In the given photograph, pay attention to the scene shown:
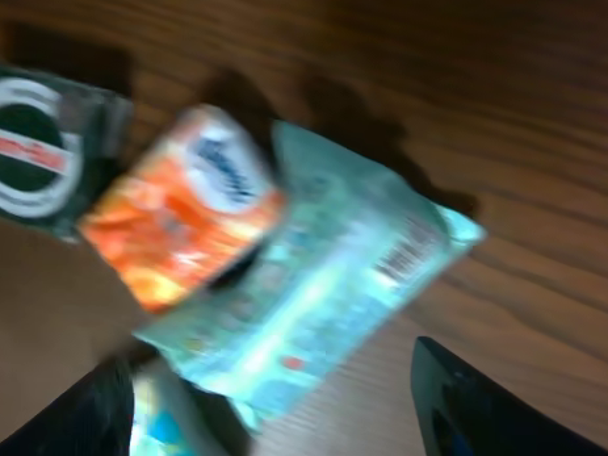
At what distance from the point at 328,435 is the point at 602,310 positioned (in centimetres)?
12.5

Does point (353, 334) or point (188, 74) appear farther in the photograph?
point (188, 74)

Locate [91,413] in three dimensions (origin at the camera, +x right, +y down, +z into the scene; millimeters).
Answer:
(-38, 33, 71)

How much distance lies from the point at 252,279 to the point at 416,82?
9.8 cm

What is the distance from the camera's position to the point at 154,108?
17.8cm

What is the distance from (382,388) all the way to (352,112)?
120mm

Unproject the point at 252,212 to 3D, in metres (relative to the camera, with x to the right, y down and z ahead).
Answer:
(-0.019, -0.006, 0.150)

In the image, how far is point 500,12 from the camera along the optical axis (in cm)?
16.3

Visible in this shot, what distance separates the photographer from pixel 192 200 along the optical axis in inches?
6.03

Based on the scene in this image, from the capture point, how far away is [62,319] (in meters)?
0.20

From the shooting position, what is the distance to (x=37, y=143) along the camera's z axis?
0.522 feet

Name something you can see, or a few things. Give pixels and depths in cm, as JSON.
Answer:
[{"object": "orange packet", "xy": [176, 209], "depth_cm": 15.5}, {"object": "teal packet", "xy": [317, 296], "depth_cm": 14.8}, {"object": "green tin", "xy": [33, 143], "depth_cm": 15.9}]

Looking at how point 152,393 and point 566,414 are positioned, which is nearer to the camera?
point 152,393

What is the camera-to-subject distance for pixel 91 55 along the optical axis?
176 mm

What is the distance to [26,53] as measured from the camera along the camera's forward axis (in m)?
0.18

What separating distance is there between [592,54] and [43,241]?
0.788 feet

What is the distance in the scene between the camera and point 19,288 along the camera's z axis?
0.651ft

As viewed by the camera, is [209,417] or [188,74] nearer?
[188,74]
